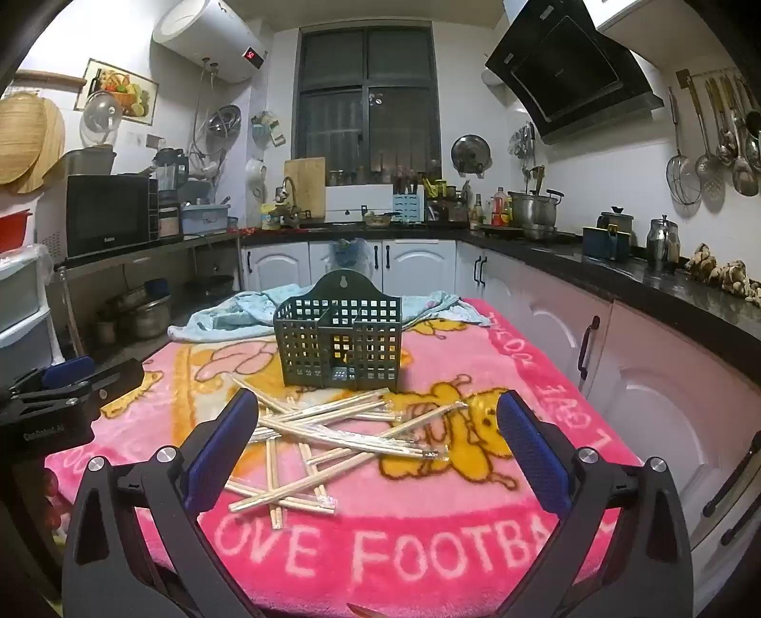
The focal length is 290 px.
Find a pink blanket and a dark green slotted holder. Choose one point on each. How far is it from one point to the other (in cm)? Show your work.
Pink blanket: pixel (476, 547), depth: about 16.9 cm
Dark green slotted holder: pixel (340, 345), depth: about 41.1 cm
Gap across the image: about 19.5 cm
Depth gap = 41.1 - 16.9 = 24.2 cm
Straight-line distance = sqrt(gap across the image^2 + depth gap^2) = sqrt(19.5^2 + 24.2^2) = 31.1 cm
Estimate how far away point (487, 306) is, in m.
0.770
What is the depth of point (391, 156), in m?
2.011
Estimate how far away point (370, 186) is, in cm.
198.8
